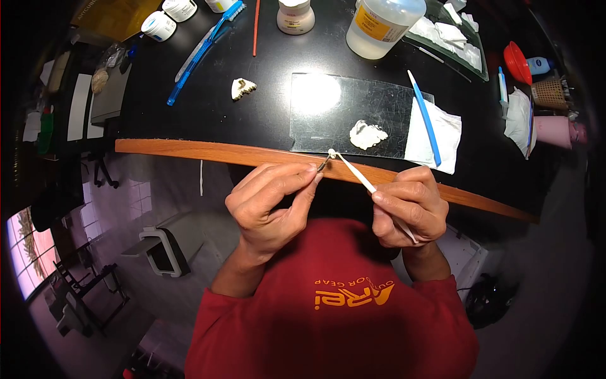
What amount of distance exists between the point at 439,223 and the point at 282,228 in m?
0.170

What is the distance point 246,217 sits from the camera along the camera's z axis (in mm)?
176

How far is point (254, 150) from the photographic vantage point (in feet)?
0.755

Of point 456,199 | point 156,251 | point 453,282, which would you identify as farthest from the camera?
point 156,251

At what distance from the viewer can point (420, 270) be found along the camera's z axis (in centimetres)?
28.2

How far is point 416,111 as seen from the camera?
212 millimetres

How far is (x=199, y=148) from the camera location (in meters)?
0.228

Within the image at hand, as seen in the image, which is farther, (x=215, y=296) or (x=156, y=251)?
(x=156, y=251)

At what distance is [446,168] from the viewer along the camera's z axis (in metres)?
0.227

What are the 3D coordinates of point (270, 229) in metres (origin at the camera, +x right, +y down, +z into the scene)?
(-0.032, 0.035, 0.196)

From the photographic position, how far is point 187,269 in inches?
33.96

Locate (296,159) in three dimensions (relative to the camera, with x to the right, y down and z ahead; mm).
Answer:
(-6, -45, 233)

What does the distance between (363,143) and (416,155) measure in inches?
3.18

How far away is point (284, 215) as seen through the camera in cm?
21.0

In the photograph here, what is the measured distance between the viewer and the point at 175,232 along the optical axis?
3.362 feet

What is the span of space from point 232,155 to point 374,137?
0.180 m

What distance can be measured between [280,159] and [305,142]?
37 mm

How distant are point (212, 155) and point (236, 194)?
81mm

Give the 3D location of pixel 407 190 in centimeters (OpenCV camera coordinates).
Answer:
(10.6, -0.6, 17.3)

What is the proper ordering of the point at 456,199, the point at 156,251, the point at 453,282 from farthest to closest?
the point at 156,251, the point at 453,282, the point at 456,199

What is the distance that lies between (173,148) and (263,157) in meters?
0.139
